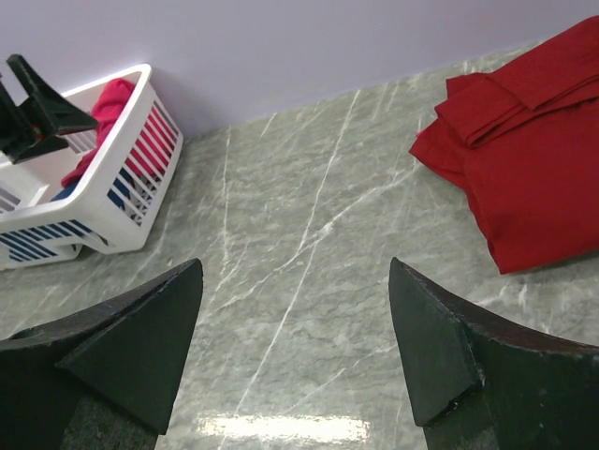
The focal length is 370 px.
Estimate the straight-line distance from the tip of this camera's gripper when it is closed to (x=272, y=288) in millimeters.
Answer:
285

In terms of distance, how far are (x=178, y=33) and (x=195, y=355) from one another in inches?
18.50

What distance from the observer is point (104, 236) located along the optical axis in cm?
50.5

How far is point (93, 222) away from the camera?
0.474m

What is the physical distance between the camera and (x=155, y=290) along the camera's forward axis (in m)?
0.108

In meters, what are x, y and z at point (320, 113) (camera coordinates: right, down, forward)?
(0.022, -0.177, 0.594)

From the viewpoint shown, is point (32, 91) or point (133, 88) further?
point (133, 88)

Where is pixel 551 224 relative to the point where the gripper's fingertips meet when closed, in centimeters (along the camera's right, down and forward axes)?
(20.6, -1.8, 14.9)

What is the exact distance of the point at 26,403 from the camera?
59 mm

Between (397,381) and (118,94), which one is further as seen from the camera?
(118,94)

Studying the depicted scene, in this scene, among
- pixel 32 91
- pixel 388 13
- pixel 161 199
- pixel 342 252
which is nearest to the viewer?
pixel 342 252

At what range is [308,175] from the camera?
20.37 inches

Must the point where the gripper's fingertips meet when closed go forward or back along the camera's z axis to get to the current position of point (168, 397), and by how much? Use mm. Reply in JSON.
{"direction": "back", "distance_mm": 35}

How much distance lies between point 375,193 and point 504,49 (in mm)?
304

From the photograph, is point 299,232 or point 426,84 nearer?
point 299,232

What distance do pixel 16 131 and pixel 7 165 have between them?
0.285 meters

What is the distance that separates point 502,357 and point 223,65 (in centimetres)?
62.3

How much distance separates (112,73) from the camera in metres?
0.628

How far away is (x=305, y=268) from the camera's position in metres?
0.427

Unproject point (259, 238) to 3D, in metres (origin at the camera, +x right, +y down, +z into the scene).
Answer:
(-0.062, 0.020, 0.481)

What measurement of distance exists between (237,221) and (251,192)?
5.3 centimetres

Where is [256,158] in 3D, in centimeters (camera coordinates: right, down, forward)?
(-8.0, -10.3, 58.6)

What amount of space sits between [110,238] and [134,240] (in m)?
0.030

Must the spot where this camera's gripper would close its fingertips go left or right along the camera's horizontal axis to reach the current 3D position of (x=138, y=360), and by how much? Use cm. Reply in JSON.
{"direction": "left", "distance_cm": 3.8}

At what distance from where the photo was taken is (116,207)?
488 mm

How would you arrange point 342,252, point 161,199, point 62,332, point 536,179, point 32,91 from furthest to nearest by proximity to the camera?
point 161,199
point 32,91
point 342,252
point 536,179
point 62,332

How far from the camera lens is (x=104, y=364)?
0.260 ft
